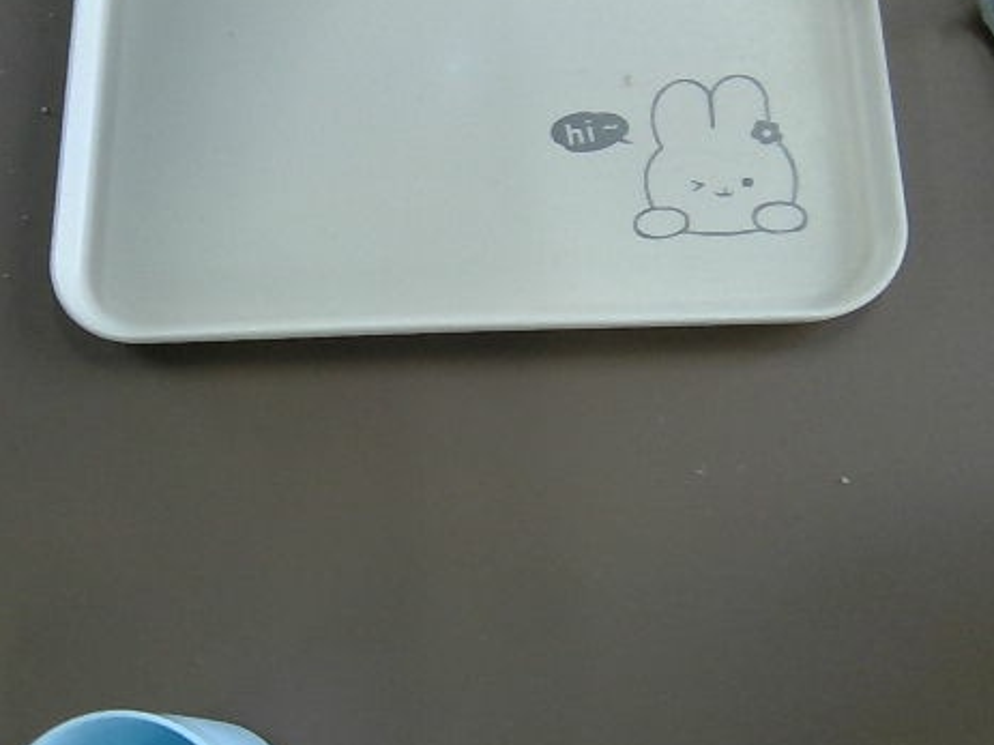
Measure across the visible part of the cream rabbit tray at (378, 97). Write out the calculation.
Real span ≈ 30.9 cm
Edges: (67, 104), (889, 104)
Apparent span = 889 - 67 = 822 px
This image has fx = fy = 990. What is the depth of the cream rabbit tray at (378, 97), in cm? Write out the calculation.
Depth = focal length × real span / apparent span = 990 × 30.9 / 822 = 37.2 cm
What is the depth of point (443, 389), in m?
0.356
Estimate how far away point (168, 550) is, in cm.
35.5
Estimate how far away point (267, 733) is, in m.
0.336
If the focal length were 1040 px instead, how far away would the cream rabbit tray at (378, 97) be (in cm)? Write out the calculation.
Depth = focal length × real span / apparent span = 1040 × 30.9 / 822 = 39.1 cm
